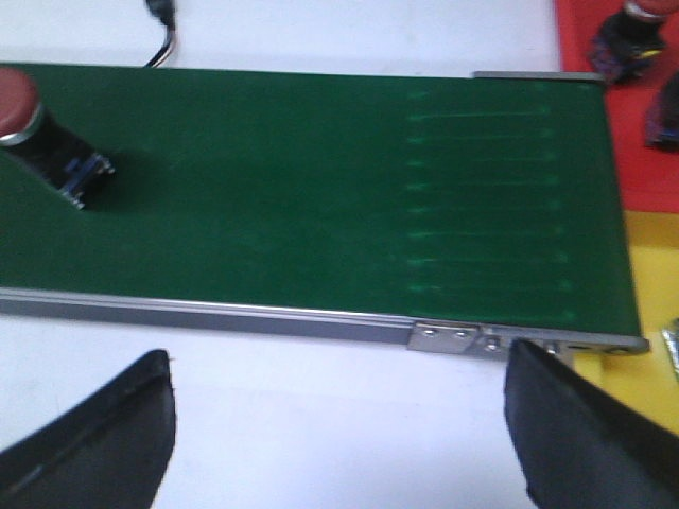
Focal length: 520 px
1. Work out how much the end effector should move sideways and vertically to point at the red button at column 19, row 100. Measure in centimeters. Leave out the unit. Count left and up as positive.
(13.9, 4.9)
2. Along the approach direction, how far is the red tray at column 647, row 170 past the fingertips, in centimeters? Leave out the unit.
25.9
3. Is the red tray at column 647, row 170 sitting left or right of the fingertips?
right
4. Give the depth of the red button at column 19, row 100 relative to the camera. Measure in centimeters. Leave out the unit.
22.5
